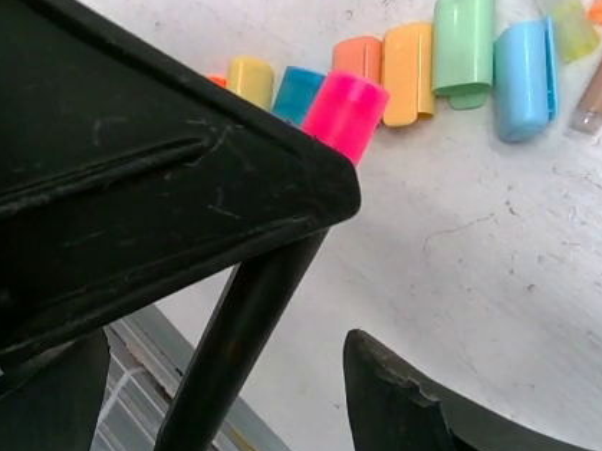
How much jaw opening does the yellow cap near (405, 68) require, in mm? Just the number. Answer: 20
How far are the orange pen cap near (357, 56) and the yellow cap near (405, 68) from each other, in mm? Just the number. Answer: 24
How far off is the yellow cap near (405, 68) from whoever took this picture, in mm? Just the number. Answer: 235
The length of the yellow cap near (405, 68) is what, in mm? Just the number. Answer: 42
